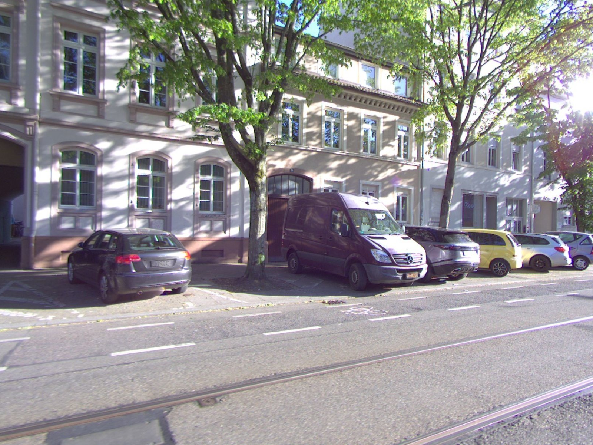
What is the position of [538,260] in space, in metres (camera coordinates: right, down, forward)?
(9.83, 1.50, 14.79)

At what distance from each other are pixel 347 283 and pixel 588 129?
48.9ft

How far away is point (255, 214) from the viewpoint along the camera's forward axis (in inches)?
384

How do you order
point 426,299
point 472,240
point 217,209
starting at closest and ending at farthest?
point 426,299
point 472,240
point 217,209

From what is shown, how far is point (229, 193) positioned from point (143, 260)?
7439mm

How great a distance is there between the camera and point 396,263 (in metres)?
8.99

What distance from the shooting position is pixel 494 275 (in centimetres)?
1259

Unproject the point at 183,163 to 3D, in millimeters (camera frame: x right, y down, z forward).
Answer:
(-4139, -2088, 13418)

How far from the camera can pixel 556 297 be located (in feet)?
27.7

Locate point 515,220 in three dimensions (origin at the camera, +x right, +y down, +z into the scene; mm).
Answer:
(14502, -116, 24061)

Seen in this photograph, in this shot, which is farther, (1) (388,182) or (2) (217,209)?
(1) (388,182)

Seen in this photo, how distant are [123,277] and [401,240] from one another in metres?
6.56

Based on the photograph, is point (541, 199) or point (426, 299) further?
point (541, 199)

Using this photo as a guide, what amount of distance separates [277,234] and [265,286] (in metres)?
6.23

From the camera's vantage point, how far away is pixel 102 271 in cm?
741

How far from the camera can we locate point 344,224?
31.6 feet

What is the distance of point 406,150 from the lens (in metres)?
19.0

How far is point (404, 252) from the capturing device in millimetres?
9177

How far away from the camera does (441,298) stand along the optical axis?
8.29 metres

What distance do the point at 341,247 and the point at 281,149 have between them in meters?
6.69

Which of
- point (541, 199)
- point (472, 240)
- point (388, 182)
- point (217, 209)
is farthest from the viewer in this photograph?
point (541, 199)

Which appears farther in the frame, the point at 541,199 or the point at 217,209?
the point at 541,199

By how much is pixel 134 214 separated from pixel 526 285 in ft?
41.2
